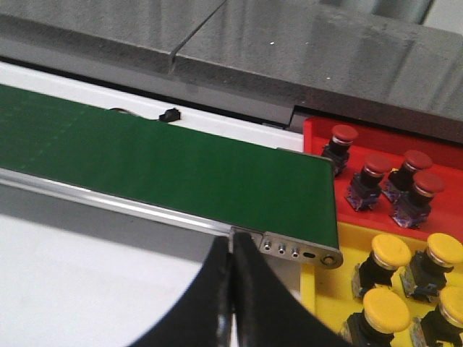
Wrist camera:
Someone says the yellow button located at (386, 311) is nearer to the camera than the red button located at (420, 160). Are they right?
yes
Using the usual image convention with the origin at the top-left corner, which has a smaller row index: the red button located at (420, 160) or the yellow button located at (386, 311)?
the red button
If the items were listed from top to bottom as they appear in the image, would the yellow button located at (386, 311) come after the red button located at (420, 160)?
yes
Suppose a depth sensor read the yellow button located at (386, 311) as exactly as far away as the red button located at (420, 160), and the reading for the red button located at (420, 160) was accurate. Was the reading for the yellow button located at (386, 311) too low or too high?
too high
